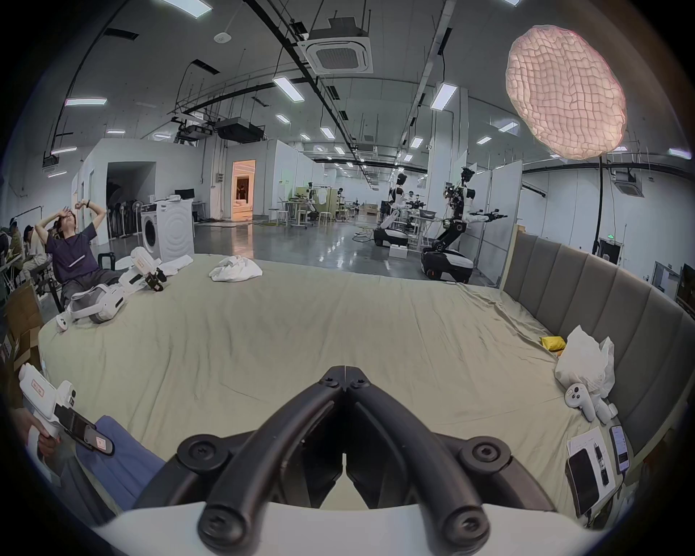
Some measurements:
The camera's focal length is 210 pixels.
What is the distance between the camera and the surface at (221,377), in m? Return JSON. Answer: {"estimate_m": 0.333}
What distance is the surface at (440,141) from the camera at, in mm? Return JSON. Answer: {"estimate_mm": 4604}
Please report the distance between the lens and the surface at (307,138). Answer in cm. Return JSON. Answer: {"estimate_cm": 635.5}
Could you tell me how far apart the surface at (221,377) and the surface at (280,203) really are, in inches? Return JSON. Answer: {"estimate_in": 275.6}
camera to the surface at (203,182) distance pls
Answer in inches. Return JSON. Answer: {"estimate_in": 218.2}
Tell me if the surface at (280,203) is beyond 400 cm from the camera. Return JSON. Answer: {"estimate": true}
